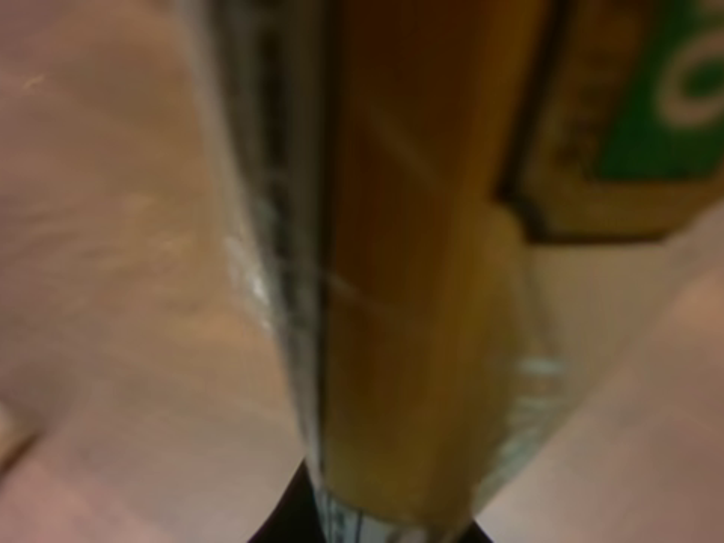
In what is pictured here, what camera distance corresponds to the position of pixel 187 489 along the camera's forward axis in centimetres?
28.6

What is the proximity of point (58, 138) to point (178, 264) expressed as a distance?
17.1 cm

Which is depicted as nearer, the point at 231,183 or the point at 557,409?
the point at 557,409

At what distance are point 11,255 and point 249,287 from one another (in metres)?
0.171

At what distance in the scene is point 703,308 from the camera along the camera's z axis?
1.243 ft

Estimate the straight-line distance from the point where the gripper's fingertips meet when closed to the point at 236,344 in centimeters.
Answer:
25.6

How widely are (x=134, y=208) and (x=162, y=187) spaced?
2.8 centimetres

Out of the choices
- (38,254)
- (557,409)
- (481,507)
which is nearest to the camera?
(481,507)

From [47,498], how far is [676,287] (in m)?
0.460

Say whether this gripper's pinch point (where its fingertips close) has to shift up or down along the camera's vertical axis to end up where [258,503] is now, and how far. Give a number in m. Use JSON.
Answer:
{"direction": "down", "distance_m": 0.099}

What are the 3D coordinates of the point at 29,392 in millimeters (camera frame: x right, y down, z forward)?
(-205, 75, 307)

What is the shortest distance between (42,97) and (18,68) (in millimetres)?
49

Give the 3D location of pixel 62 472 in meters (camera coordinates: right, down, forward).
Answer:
(-0.171, 0.116, 0.286)

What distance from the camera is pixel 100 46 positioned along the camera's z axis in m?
0.485

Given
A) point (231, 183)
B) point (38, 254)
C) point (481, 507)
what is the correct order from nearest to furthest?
1. point (481, 507)
2. point (38, 254)
3. point (231, 183)

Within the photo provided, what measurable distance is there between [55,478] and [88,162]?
0.809ft

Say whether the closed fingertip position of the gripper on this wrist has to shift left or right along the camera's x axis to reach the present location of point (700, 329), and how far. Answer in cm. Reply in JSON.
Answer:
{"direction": "right", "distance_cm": 26.1}

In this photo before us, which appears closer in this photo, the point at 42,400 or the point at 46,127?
the point at 42,400

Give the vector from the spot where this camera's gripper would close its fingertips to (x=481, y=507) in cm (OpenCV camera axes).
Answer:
(6.9, 10.7, 19.4)

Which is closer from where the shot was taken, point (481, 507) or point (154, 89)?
point (481, 507)

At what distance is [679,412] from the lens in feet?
1.089

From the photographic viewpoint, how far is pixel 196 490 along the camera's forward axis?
286mm

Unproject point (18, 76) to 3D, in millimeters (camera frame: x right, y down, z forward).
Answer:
(-312, -178, 453)

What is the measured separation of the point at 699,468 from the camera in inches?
12.32

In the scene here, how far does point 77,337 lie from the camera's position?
0.329 metres

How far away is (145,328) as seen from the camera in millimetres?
336

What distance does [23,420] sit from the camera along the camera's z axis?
0.982ft
